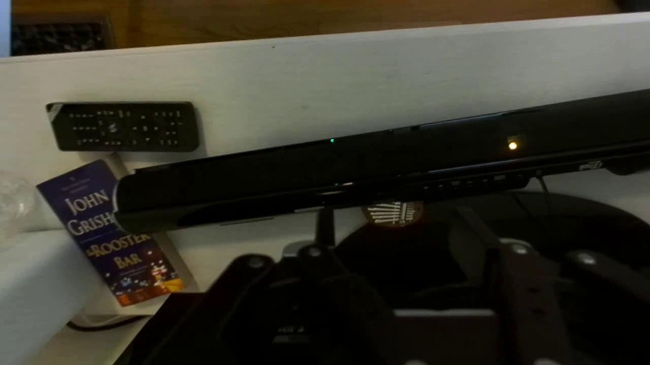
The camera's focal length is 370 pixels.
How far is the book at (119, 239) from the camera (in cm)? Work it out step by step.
Actual size ≈ 19.0 cm
Opposite edges: (75, 169), (155, 297)
Size in pixels = √((155 - 75)² + (297 - 169)²) = 151 px
Distance = focal length × actual size / size in pixels = 370 × 19.0 / 151 = 46.6 cm
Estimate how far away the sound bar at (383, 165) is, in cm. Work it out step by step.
Actual size ≈ 7.2 cm
Opposite edges: (379, 131), (389, 201)
Size in pixels = √((389 - 379)² + (201 - 131)²) = 71 px
Distance = focal length × actual size / size in pixels = 370 × 7.2 / 71 = 37.5 cm
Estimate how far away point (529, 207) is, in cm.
43.1
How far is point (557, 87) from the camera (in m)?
0.38
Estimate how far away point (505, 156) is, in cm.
33.0
